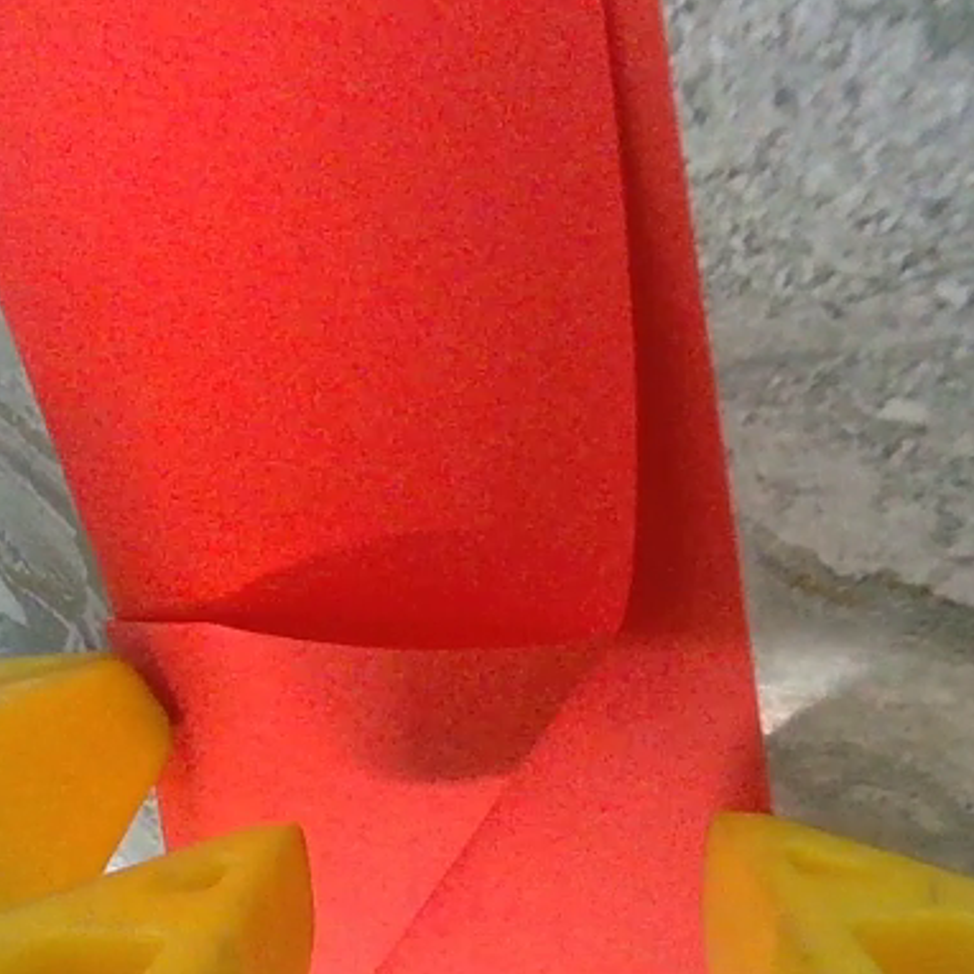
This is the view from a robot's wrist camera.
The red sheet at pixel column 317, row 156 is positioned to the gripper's left.
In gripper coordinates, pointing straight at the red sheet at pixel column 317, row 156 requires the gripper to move up.
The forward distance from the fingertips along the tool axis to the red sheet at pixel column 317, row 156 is 3.2 centimeters.
